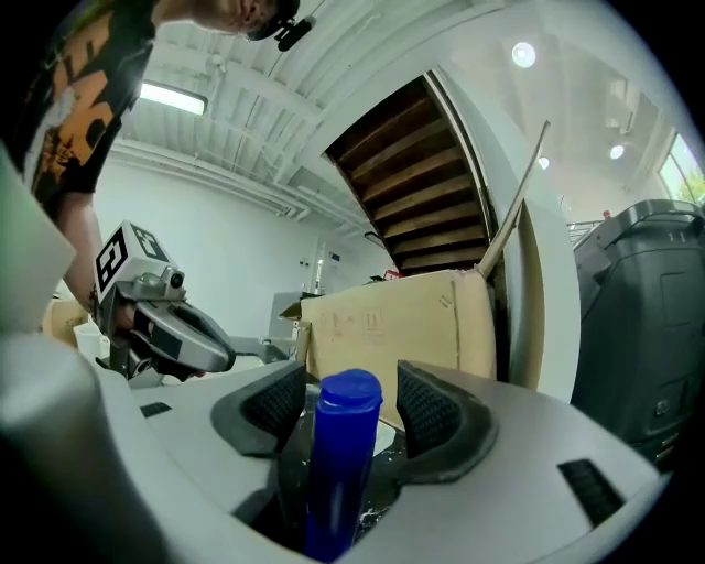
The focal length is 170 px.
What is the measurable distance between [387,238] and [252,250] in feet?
6.736

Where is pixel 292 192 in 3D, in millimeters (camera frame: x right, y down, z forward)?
(-887, -1283, 2227)

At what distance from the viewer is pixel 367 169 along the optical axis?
163.2 centimetres

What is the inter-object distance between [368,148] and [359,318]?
6.075 ft

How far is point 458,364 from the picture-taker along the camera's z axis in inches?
7.59

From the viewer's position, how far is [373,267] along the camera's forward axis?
3.772m

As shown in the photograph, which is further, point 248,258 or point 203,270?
point 248,258

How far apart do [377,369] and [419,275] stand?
0.193 meters

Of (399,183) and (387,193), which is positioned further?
(387,193)

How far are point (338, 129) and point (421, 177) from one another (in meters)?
0.936

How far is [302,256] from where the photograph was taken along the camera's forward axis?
2.977 meters

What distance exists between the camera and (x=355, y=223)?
313.2cm

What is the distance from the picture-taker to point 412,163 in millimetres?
1446

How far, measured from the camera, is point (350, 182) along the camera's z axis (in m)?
1.838

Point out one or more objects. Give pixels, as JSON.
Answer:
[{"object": "bottle", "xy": [340, 464]}]

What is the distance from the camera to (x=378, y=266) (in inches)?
145.31

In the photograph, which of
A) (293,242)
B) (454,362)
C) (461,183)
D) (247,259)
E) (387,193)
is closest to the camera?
(454,362)

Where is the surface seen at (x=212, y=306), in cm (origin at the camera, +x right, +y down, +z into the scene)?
(-197.5, 39.8, 191.8)
